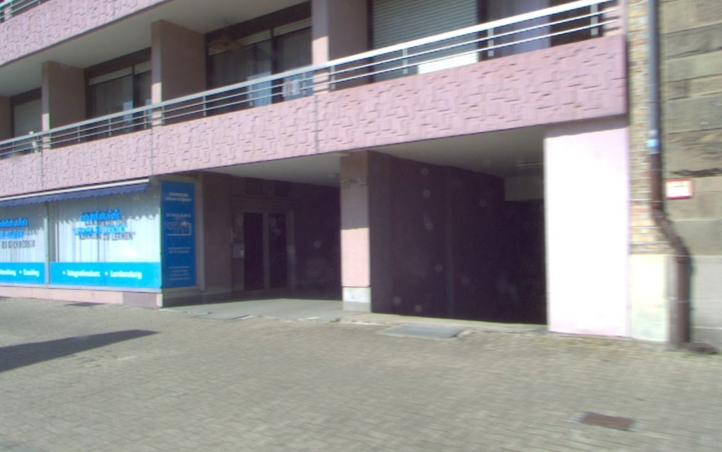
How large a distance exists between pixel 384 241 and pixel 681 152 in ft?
17.5

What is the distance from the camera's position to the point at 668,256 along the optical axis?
6565mm

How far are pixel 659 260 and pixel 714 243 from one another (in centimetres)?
60

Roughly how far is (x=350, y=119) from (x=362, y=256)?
239cm

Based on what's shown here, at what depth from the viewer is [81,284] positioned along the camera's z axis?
1381 centimetres

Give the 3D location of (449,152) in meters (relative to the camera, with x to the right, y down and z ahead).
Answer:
(1.60, -1.27, 10.59)

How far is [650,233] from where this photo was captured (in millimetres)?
6730

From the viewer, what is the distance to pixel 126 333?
9.11m

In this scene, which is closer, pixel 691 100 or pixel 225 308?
pixel 691 100

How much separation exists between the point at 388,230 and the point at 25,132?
12.8 m

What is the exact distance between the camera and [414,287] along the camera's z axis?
11540mm

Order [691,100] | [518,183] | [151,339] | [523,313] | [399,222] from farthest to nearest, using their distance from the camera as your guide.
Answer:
[523,313], [518,183], [399,222], [151,339], [691,100]

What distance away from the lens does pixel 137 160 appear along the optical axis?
40.6 ft

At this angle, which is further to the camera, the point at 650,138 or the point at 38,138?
the point at 38,138

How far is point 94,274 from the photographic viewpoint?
44.5 ft

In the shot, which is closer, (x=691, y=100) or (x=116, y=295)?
(x=691, y=100)

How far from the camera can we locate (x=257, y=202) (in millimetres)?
14240

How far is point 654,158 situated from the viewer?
6.57m

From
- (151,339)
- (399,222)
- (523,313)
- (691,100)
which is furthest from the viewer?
(523,313)

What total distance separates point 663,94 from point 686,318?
243 centimetres

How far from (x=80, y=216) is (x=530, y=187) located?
10812mm

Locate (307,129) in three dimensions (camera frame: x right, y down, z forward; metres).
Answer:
(-0.86, -1.50, 9.62)

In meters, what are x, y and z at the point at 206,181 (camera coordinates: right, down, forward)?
(-3.32, -0.92, 12.83)
